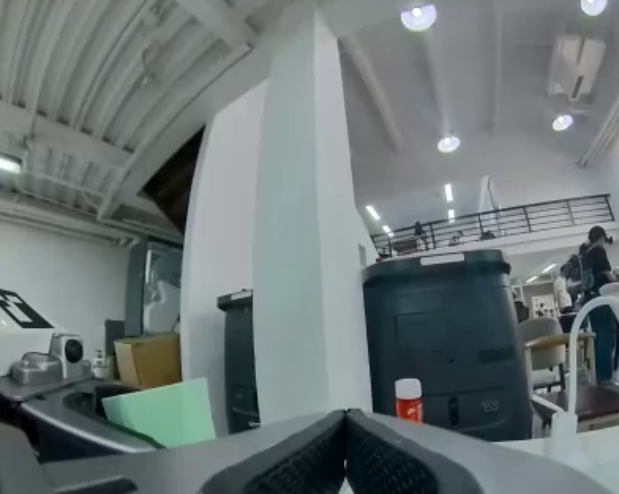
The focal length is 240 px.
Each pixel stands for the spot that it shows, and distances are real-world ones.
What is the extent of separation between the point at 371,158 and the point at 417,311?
5748 millimetres

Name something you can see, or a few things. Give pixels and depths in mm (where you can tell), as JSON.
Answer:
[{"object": "green cup", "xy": [158, 412]}, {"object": "white cap", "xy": [408, 389], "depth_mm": 424}]

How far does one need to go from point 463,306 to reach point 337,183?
520 millimetres

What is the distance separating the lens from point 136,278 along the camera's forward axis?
6.103 feet

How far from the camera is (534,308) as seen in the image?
413.3 centimetres

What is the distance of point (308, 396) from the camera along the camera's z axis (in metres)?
0.435

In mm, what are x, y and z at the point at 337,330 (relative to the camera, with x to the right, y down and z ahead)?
(58, 183, 498)

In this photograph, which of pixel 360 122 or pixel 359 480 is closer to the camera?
pixel 359 480

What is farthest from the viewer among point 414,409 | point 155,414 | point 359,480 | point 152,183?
point 152,183

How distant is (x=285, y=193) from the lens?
62.3cm

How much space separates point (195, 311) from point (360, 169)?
18.700 feet

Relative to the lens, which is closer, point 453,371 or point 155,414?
point 155,414

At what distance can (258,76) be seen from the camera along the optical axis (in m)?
1.392

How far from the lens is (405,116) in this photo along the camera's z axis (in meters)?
4.674

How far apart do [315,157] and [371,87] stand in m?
4.790

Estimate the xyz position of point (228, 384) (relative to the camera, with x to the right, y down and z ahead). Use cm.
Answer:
(-39.8, 61.7, 98.4)

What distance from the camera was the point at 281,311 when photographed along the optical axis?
0.528 m

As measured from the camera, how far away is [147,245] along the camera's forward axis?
1.897 meters
